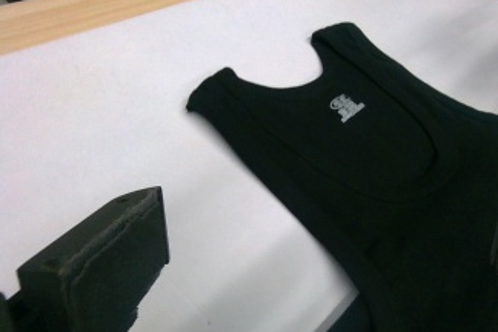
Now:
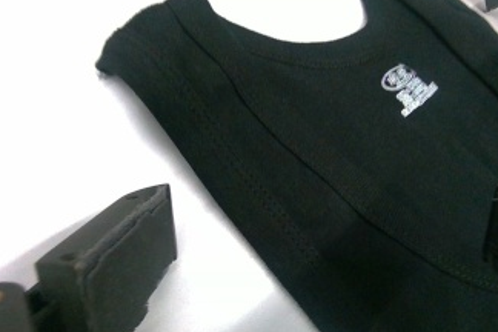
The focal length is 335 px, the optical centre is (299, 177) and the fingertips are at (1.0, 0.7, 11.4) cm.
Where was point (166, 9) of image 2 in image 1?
[216, 78]
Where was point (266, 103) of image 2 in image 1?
[266, 119]
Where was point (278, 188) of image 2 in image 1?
[273, 157]
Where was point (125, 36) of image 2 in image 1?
[199, 92]
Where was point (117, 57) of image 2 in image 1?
[196, 102]
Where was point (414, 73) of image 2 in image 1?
[349, 98]
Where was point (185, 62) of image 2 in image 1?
[226, 102]
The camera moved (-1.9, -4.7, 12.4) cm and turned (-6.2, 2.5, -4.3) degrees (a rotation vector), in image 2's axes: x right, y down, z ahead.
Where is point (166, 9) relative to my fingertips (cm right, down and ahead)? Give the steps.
Match in image 1: (216, 78)
Lens distortion: small
Corrected for the turn = (216, 78) rotated by (6.2, -2.5, 4.3) degrees = (206, 29)
Shift in x = 206 − 166 = 40 px
Pixels from centre = 206 − 299 = -93 px
Depth = (focal length × move right − pixels from centre × move ahead) / shift = (335 × (-1.9) − (-93) × 12.4) / 40 = (-636.5 − (-1153.2)) / 40 = 516.7 / 40 = 12.9 cm
Right of the camera = (x − centre x) × depth / focal length = (166 − 299) × 12.9 / 335 = -5.1 cm
Down from the camera = (y − centre y) × depth / focal length = (9 − 177) × 12.9 / 335 = -6.5 cm
From the fingertips = (right, down, depth) − fingertips = (-5.1, -6.5, 12.9) − (1.0, 0.7, 11.4) = (-6.1, -7.2, 1.5) cm
If I closed now, would that point be between the fingertips? no
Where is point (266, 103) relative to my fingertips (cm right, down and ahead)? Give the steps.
Match in image 1: (266, 119)
Lens distortion: small
Corrected for the turn = (266, 119) rotated by (6.2, -2.5, 4.3) degrees = (256, 77)
Shift in y = 77 − 103 = -26 px
Pixels from centre = 77 − 177 = -100 px
Depth = (focal length × move down − pixels from centre × move ahead) / shift = (335 × (-4.7) − (-100) × 12.4) / (-26) = (-1574.5 − (-1240)) / (-26) = -334.5 / (-26) = 12.9 cm
Right of the camera = (x − centre x) × depth / focal length = (266 − 299) × 12.9 / 335 = -1.3 cm
Down from the camera = (y − centre y) × depth / focal length = (103 − 177) × 12.9 / 335 = -2.8 cm
From the fingertips = (right, down, depth) − fingertips = (-1.3, -2.8, 12.9) − (1.0, 0.7, 11.4) = (-2.3, -3.5, 1.5) cm
If I closed now, would that point be between the fingertips? no
